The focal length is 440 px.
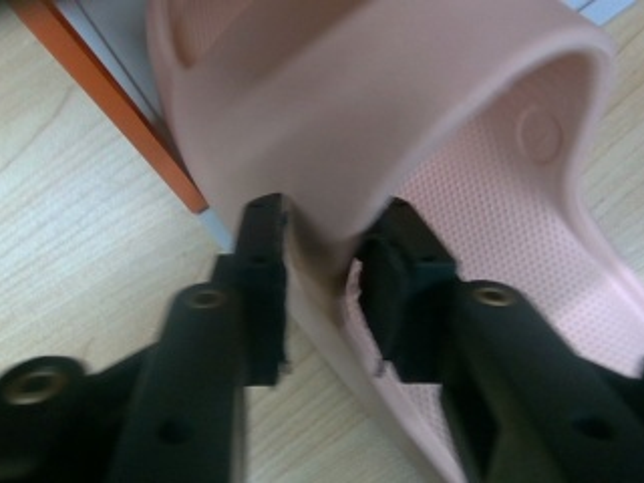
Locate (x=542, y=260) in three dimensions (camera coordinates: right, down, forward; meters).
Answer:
(0.080, 0.007, 0.164)

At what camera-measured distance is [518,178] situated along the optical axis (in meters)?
0.166

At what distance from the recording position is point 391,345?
0.088 metres

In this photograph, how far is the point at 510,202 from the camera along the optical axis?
16.6 centimetres

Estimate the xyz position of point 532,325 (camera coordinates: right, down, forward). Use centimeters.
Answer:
(3.3, 1.3, 7.1)

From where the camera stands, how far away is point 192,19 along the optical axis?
6.36 inches

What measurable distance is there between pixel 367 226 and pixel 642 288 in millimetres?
128

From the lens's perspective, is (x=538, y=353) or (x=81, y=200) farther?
(x=81, y=200)

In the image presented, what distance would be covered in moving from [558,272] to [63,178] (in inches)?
7.79

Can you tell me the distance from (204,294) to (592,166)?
0.169 m

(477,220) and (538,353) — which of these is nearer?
(538,353)

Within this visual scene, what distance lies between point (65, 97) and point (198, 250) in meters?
0.088

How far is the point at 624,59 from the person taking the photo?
18.3cm

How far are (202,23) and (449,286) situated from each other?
0.138m

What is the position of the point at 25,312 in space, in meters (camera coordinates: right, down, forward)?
(-0.121, 0.029, 0.169)

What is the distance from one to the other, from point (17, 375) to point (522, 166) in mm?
165

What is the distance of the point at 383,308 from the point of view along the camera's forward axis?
0.092 metres

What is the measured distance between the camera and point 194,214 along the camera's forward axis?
16.6 centimetres

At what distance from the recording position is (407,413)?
0.159 meters

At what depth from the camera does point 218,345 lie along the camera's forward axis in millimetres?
65

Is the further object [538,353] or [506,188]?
[506,188]
